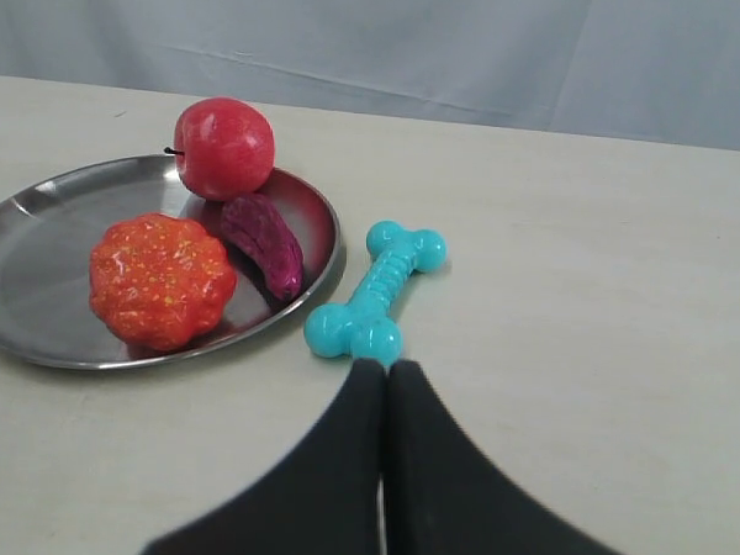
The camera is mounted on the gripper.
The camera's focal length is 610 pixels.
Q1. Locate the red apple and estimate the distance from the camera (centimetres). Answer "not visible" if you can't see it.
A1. column 223, row 146, 45.8 cm

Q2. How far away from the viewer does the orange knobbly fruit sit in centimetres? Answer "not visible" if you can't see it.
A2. The orange knobbly fruit is at a depth of 33.6 cm.

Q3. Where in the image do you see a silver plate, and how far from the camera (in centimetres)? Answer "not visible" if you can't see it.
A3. column 40, row 246, 44.0 cm

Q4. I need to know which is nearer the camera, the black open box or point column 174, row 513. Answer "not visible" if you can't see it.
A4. not visible

